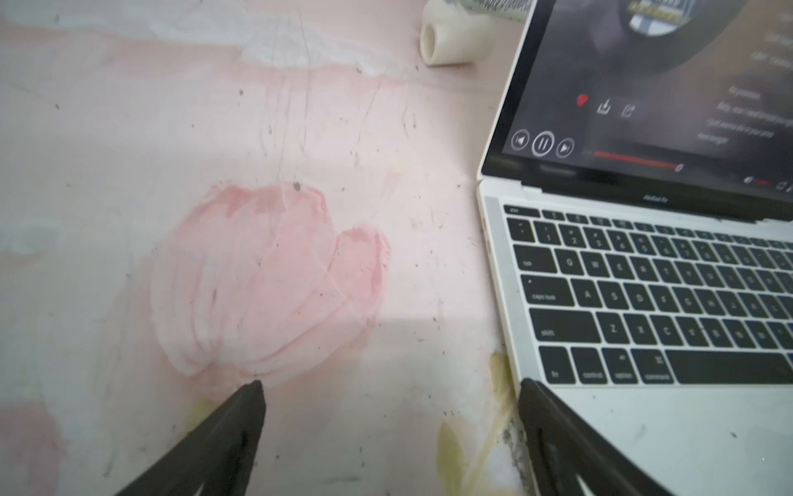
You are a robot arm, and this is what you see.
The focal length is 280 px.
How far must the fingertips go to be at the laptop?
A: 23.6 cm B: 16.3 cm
A
